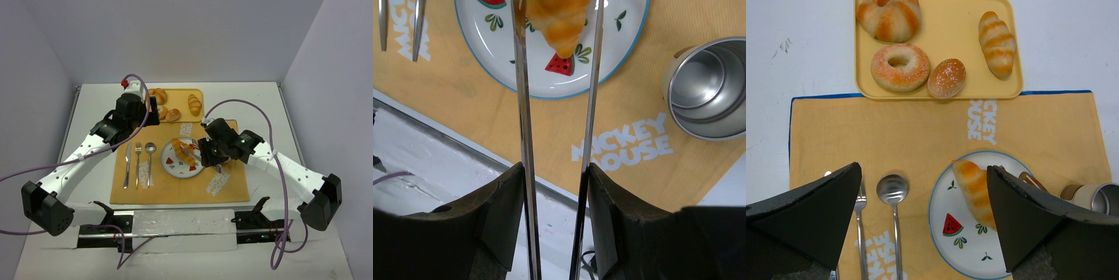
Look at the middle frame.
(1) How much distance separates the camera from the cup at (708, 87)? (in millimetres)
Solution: 241 mm
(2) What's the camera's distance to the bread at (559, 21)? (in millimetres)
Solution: 222 mm
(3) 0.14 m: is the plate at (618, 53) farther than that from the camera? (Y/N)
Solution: Y
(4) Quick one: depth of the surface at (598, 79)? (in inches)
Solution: 9.9 in
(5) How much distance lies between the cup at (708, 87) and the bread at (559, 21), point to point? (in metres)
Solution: 0.170 m
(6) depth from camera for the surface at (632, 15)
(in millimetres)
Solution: 226 mm
